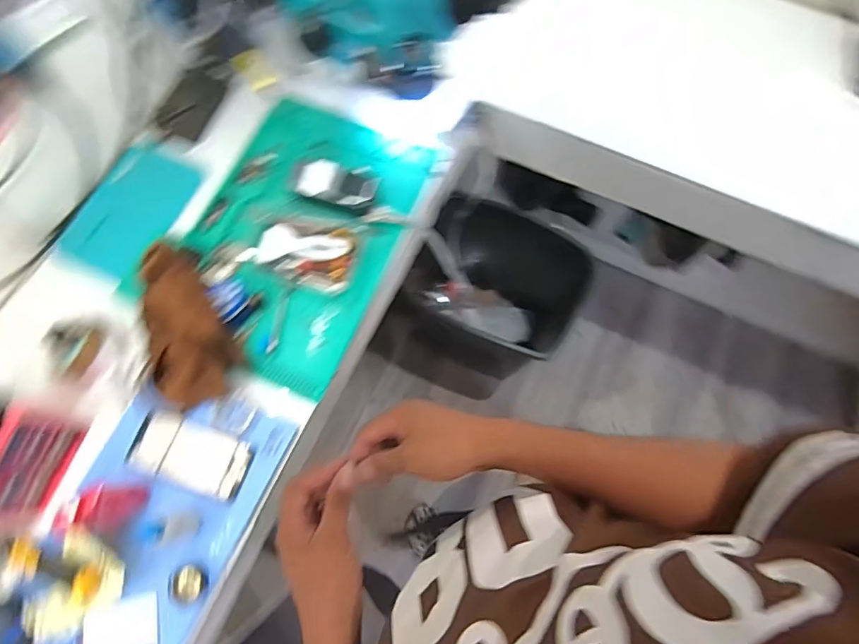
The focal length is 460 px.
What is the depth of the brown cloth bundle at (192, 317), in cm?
63.0
